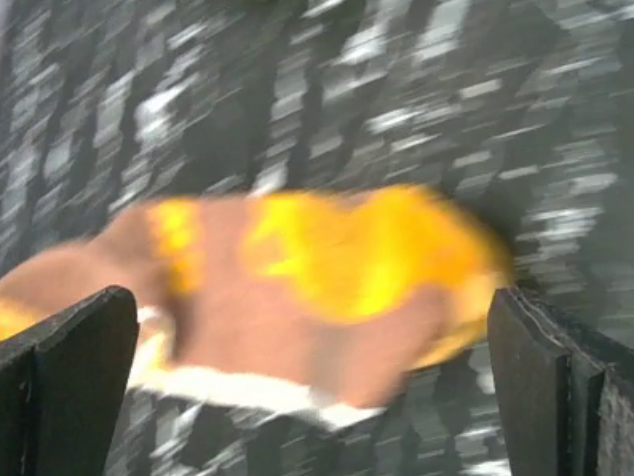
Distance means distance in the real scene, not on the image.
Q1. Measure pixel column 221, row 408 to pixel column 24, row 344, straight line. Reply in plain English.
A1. Straight-line distance, pixel column 221, row 408 to pixel column 24, row 344: 37.8 cm.

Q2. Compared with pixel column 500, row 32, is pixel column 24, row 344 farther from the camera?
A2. no

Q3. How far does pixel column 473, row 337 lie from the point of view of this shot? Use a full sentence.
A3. Measured from the camera, pixel column 473, row 337 is 34.8 cm away.

